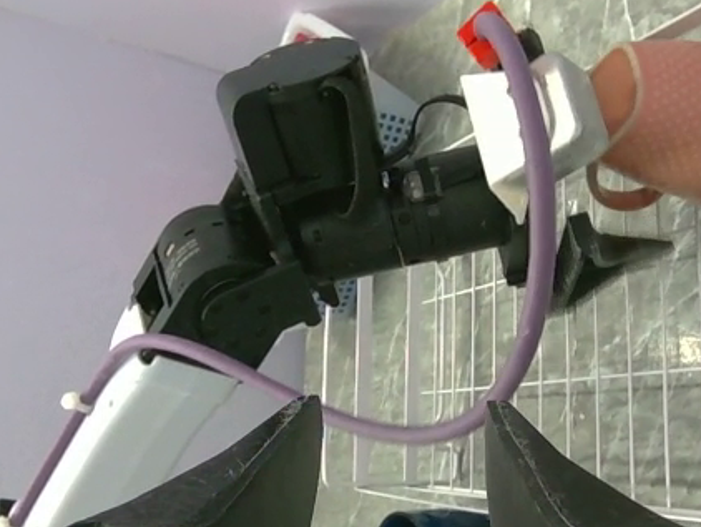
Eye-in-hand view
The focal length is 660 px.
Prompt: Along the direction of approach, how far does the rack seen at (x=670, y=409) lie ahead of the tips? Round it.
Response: Approx. 0.16 m.

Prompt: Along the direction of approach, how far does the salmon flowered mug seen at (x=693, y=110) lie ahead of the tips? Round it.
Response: Approx. 0.19 m.

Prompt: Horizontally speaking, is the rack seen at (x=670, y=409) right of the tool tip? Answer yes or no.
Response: Yes.

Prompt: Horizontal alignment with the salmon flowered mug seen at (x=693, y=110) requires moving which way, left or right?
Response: Right, that's it.

